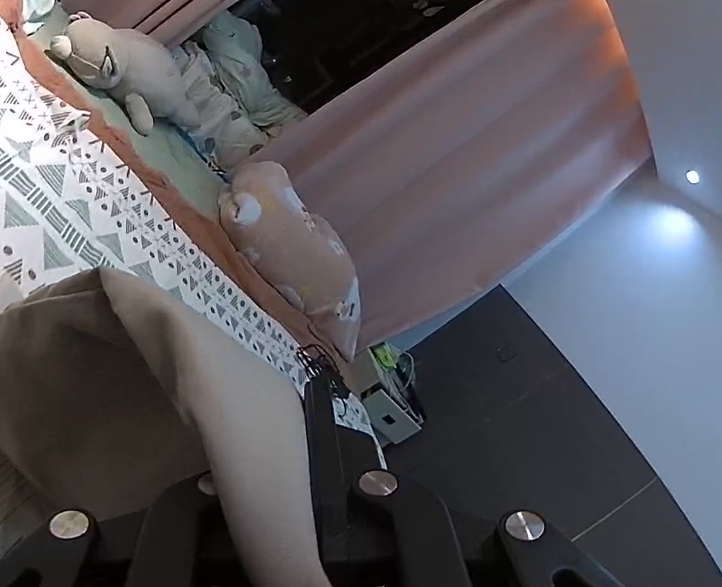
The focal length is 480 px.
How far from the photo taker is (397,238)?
200.8cm

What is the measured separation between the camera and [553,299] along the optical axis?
2294 millimetres

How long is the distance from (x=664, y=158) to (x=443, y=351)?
1595mm

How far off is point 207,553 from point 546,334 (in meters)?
2.31

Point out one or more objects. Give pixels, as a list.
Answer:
- beige garment [110,363]

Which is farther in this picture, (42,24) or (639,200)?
(639,200)

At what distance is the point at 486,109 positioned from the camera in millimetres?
1837

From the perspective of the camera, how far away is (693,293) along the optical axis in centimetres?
184.9

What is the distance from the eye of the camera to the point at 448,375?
2.30 meters

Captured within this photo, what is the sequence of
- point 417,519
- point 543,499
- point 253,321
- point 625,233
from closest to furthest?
point 417,519
point 253,321
point 543,499
point 625,233

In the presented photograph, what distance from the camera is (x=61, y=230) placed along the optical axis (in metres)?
0.58

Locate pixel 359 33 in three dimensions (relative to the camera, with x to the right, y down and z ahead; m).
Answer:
(0.028, -1.225, 2.031)

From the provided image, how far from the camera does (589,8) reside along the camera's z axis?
172.4 cm

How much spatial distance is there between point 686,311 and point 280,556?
232.1 cm

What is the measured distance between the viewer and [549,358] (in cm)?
206.6

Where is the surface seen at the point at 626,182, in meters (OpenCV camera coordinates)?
(1.613, -0.629, 2.491)

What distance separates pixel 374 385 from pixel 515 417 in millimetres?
642

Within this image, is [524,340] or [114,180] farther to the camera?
[524,340]
